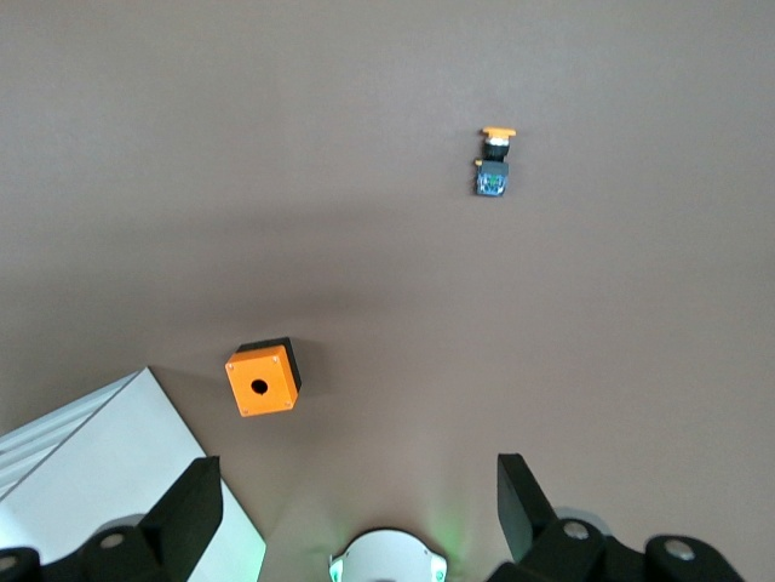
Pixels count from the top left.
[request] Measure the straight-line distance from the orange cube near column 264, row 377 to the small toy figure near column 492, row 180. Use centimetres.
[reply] 37.4 centimetres
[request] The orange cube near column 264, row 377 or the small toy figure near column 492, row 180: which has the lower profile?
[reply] The small toy figure
